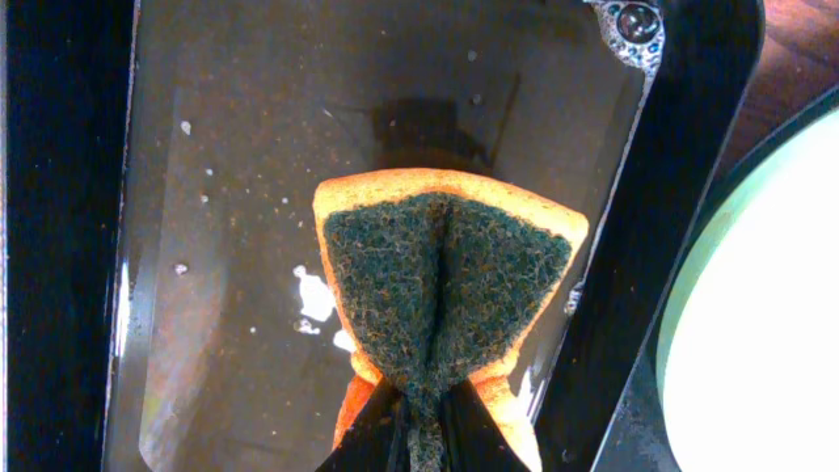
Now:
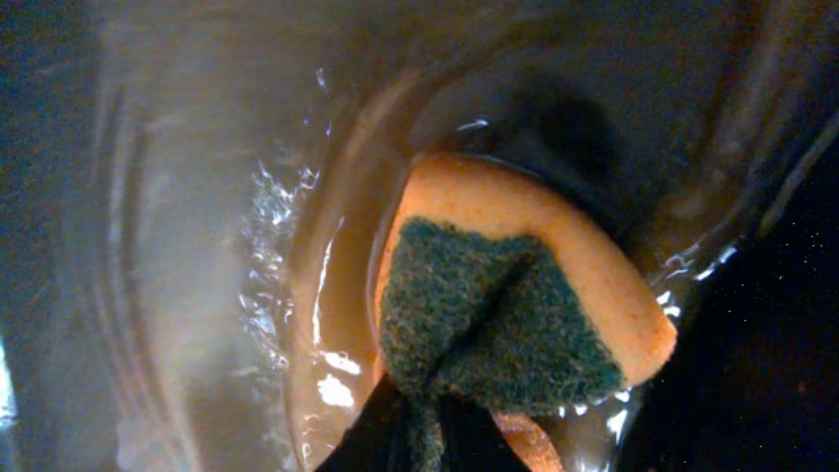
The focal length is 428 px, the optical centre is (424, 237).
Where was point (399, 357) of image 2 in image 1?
moved
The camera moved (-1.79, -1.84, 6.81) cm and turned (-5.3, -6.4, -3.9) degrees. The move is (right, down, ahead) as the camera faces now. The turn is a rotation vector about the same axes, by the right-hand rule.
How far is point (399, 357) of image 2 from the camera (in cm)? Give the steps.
In image 1: it moved, so can't triangulate
Depth: about 9.2 cm
